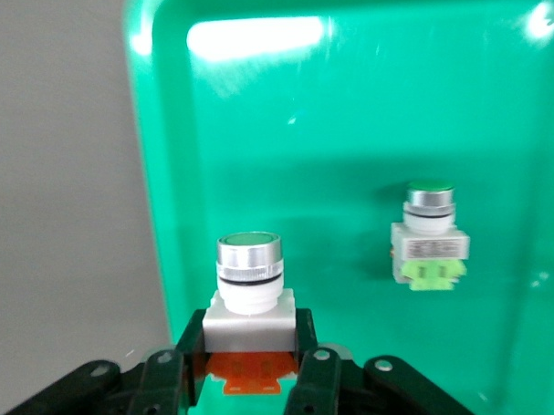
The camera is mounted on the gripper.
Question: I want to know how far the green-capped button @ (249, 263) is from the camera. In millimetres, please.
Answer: Roughly 138 millimetres

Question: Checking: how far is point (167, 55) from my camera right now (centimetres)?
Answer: Roughly 19.4 centimetres

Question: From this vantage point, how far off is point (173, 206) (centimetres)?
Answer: Roughly 21.1 centimetres

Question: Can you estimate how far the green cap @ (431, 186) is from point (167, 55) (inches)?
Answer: Roughly 6.6 inches

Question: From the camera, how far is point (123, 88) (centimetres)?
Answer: Roughly 21.9 centimetres

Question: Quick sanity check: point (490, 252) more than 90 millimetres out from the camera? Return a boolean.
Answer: True

